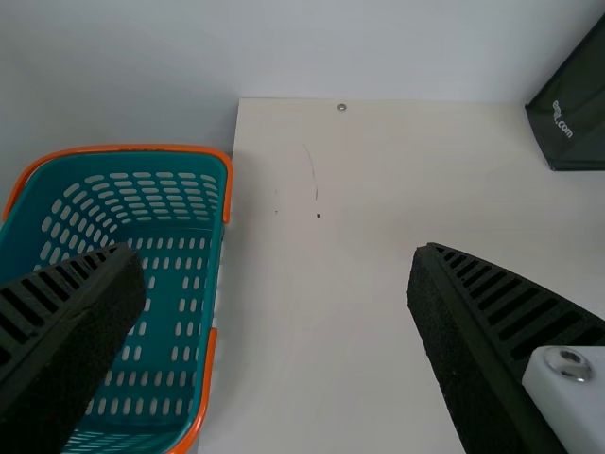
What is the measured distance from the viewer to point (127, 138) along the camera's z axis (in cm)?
70.5

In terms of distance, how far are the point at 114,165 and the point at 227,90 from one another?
0.211 metres

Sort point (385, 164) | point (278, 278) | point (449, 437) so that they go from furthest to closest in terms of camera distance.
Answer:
point (385, 164), point (278, 278), point (449, 437)

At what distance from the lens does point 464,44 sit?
1.725 feet

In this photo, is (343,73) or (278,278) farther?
(343,73)

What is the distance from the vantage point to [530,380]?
65mm

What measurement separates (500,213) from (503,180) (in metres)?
0.058

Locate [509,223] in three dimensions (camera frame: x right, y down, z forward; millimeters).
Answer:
(283, 4, 503)

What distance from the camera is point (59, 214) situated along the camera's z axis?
0.515m

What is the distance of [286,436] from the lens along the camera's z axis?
38.1 cm

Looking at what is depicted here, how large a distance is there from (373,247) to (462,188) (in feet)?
0.542

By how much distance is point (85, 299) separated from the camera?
0.278 ft

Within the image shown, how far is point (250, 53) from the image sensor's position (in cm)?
54.2

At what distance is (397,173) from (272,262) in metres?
0.226

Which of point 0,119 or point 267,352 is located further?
point 0,119

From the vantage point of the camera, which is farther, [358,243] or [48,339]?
[358,243]

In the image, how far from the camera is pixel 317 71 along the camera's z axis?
56.8cm

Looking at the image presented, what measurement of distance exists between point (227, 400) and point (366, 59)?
1.618 ft

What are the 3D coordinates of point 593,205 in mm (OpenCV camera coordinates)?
(411, -22, 517)

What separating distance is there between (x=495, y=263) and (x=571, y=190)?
0.582 feet

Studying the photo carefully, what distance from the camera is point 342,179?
0.536 metres

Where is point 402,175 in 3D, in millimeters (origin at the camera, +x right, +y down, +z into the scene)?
(146, -67, 539)

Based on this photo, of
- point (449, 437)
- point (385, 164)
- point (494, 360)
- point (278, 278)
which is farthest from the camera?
point (385, 164)
